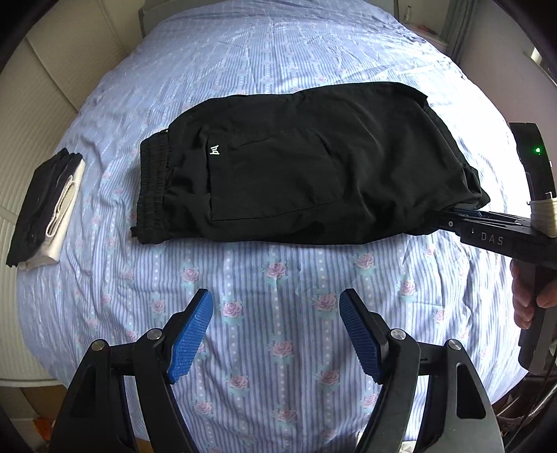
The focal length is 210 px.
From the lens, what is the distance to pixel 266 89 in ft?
1.04

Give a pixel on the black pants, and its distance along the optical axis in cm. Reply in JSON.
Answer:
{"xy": [296, 171], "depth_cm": 23.2}

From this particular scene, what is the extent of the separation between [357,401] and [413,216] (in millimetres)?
222

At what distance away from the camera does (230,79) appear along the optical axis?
0.34 m

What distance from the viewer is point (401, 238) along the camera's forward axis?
0.747 ft

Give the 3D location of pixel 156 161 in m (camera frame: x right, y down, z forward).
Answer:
(-0.155, -0.097, 0.232)

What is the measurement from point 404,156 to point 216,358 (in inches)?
13.58

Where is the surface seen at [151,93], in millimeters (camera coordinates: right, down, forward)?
(-309, -353, 373)

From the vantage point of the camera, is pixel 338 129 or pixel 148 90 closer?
pixel 338 129

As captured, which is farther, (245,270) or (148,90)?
(148,90)

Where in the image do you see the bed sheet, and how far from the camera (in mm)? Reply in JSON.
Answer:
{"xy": [279, 314], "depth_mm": 213}

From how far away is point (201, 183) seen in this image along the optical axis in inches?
8.81

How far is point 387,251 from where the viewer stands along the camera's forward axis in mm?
225

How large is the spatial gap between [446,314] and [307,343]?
0.601ft

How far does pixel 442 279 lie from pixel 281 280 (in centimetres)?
20.5

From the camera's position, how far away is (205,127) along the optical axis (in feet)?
0.83

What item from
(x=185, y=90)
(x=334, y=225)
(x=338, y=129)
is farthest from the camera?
(x=185, y=90)

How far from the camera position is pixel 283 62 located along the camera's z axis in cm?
35.4

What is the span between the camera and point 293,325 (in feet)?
0.68
